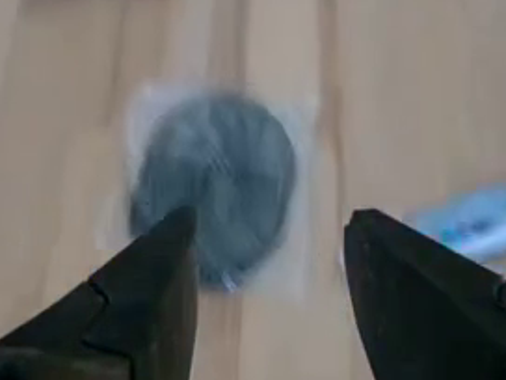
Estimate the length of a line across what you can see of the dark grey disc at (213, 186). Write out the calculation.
Physical span ≈ 7.5 cm
Opposite edges: (141, 163), (286, 210)
Apparent span = √((286 - 141)² + (210 - 163)²) = 152 px
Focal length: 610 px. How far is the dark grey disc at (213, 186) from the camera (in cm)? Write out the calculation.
Distance = focal length × physical span / apparent span = 610 × 7.5 / 152 = 30.1 cm
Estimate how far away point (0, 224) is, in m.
0.303
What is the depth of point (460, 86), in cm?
30.1
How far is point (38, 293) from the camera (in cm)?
28.5
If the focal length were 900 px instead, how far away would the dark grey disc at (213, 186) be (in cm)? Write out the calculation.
Distance = focal length × physical span / apparent span = 900 × 7.5 / 152 = 44.4 cm
